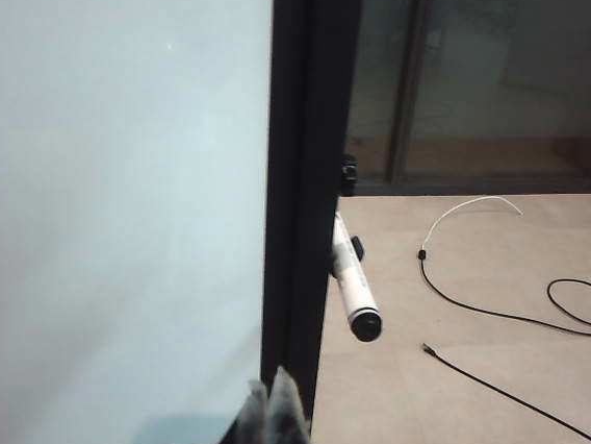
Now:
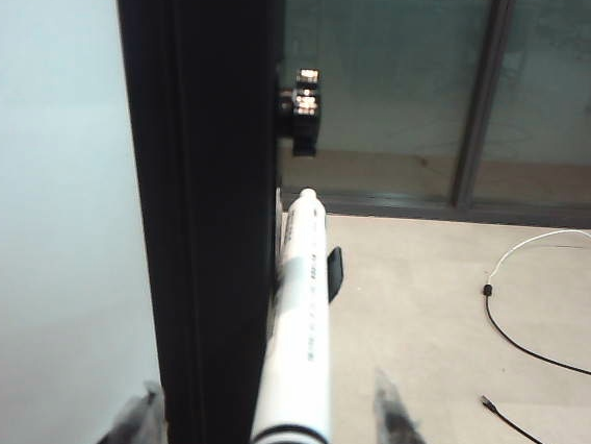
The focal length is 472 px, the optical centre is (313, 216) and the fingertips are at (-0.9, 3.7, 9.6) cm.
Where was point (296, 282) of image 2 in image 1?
[345, 255]
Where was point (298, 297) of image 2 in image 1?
[349, 261]
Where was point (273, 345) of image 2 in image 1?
[345, 282]
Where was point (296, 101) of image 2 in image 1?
[346, 173]
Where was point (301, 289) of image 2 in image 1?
[348, 258]
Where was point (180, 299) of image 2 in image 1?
[284, 267]
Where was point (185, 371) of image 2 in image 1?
[280, 306]
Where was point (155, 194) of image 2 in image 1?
[279, 218]
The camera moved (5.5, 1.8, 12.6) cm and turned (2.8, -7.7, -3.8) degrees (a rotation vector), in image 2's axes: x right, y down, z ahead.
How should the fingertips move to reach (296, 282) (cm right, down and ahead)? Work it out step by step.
Same point in image 1: (345, 255)
Lens distortion: small
With the camera's turn undone = (345, 255) rotated by (-2.8, 7.7, 3.8) degrees = (406, 284)
Disparity in x = 406 − 296 = 110 px
Pixels from centre = 406 − 313 = 93 px
Depth = (focal length × move right − pixels from centre × move ahead) ÷ disparity = (472 × 5.5 − 93 × 12.6) ÷ 110 = (2596 − 1171.8) ÷ 110 = 1424.2 ÷ 110 = 12.9 cm
Right of the camera = (x − centre x) × depth ÷ focal length = (296 − 313) × 12.9 ÷ 472 = -0.5 cm
Down from the camera = (y − centre y) × depth ÷ focal length = (282 − 216) × 12.9 ÷ 472 = 1.8 cm
From the fingertips = (right, down, depth) − fingertips = (-0.5, 1.8, 12.9) − (-0.9, 3.7, 9.6) = (0.4, -1.9, 3.3) cm
Would closing now pinch that exact spot? no
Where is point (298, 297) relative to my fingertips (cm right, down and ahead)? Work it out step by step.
Same point in image 1: (349, 261)
Lens distortion: small
With the camera's turn undone = (349, 261) rotated by (-2.8, 7.7, 3.8) degrees = (410, 290)
Disparity in x = 410 − 298 = 112 px
Pixels from centre = 410 − 313 = 97 px
Depth = (focal length × move right − pixels from centre × move ahead) ÷ disparity = (472 × 5.5 − 97 × 12.6) ÷ 112 = (2596 − 1222.2) ÷ 112 = 1373.8 ÷ 112 = 12.3 cm
Right of the camera = (x − centre x) × depth ÷ focal length = (298 − 313) × 12.3 ÷ 472 = -0.4 cm
Down from the camera = (y − centre y) × depth ÷ focal length = (297 − 216) × 12.3 ÷ 472 = 2.1 cm
From the fingertips = (right, down, depth) − fingertips = (-0.4, 2.1, 12.3) − (-0.9, 3.7, 9.6) = (0.5, -1.6, 2.7) cm
Would closing now pinch that exact spot? no
